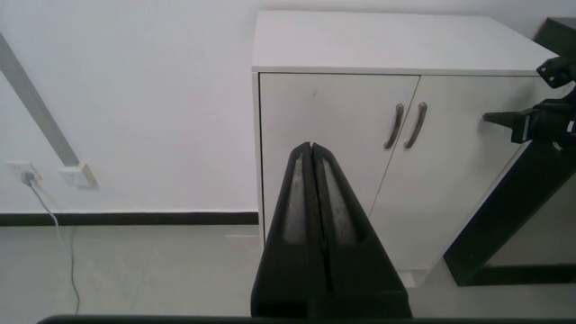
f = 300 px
1. I need to know: is pixel column 438, row 56 over 810 millimetres from the camera?
1. Yes
2. No
2
2. How much distance separates the camera from the cabinet at column 378, row 40?
1. 1058 millimetres
2. 467 millimetres
3. 703 millimetres
4. 311 millimetres
2
3. How far does pixel column 264, row 161 lie from the point of view of this shot?
1. 498 millimetres
2. 989 millimetres
1
4. Of pixel column 550, row 235 and pixel column 34, row 280, which has the smaller depth?
1. pixel column 550, row 235
2. pixel column 34, row 280
1
5. How far is pixel column 377, row 58 from where the picture was taken?
1. 173 millimetres
2. 270 millimetres
3. 421 millimetres
3
6. Report the point-to-point distance between the cabinet at column 378, row 40 and pixel column 438, row 56.
1. 58 millimetres
2. 36 millimetres
3. 94 millimetres
3
7. Estimate the camera's range to pixel column 444, row 113.
1. 465 millimetres
2. 223 millimetres
1
